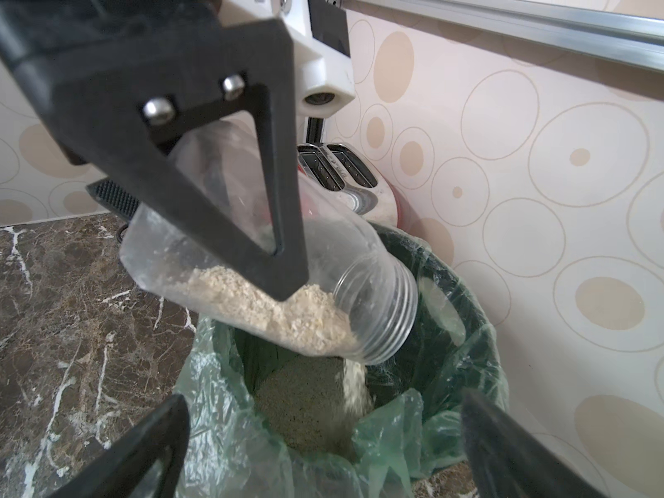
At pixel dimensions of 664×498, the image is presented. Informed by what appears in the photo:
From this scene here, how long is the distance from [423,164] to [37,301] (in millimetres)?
655

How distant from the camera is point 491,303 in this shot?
17.63 inches

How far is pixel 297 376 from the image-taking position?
0.370 meters

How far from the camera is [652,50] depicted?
241mm

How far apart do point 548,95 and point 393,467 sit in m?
0.400

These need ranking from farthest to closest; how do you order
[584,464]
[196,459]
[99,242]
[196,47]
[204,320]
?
[99,242], [584,464], [204,320], [196,459], [196,47]

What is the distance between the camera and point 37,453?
293 millimetres

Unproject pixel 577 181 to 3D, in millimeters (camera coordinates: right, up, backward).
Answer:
(283, 73, -329)

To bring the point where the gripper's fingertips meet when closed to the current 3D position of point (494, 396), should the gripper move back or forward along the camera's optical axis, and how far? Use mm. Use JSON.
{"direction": "forward", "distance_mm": 76}

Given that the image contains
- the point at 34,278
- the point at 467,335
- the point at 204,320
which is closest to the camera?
the point at 204,320

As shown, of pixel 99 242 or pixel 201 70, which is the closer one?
pixel 201 70

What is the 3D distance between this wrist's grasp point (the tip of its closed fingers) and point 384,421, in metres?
0.070

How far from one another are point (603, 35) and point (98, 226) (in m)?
0.776

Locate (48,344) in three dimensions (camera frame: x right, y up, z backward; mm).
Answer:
(-389, -122, -370)

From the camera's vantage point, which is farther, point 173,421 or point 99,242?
point 99,242

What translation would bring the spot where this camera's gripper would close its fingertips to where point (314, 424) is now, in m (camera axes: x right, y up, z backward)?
(-0.018, -0.142, -0.233)

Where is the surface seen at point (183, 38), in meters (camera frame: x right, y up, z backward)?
(-0.035, 0.047, -0.065)

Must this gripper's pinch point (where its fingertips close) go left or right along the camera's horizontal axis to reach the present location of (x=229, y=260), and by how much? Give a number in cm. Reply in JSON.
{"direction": "left", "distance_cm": 2.9}

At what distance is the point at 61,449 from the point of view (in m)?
0.299

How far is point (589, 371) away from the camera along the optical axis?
1.167 feet

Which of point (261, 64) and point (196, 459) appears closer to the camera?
point (261, 64)

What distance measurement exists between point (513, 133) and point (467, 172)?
8.0cm

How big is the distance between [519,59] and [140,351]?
61.7cm

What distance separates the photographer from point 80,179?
0.564m

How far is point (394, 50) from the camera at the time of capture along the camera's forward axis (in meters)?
0.499

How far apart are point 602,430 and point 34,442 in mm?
668

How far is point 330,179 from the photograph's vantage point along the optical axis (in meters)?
0.440
